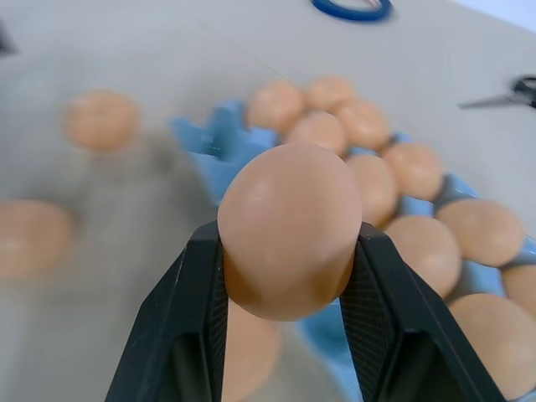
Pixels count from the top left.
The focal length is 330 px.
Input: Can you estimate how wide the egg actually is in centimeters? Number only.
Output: 3.3
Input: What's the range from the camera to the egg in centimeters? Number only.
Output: 7.3
